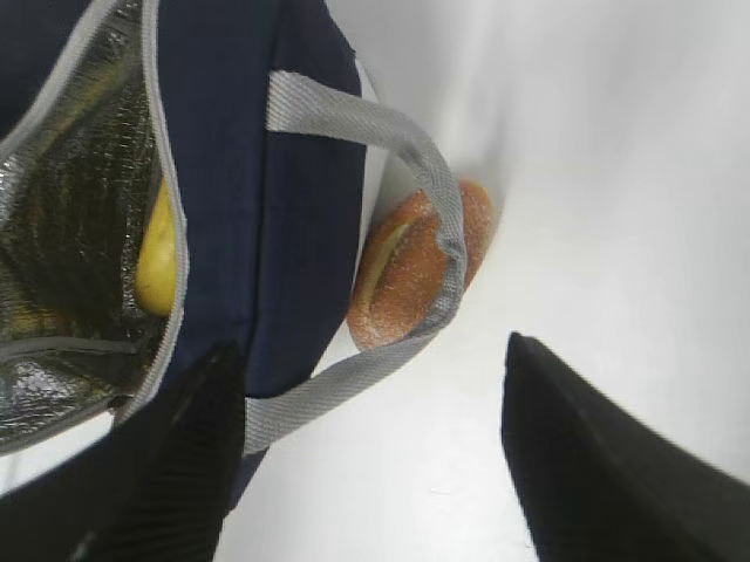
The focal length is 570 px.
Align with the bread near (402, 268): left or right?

right

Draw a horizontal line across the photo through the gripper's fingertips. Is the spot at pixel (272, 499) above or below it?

below

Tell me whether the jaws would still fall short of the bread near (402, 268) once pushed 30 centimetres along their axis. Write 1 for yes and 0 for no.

0

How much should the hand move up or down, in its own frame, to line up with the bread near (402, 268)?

5.1 centimetres down

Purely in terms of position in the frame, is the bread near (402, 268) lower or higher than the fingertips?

higher

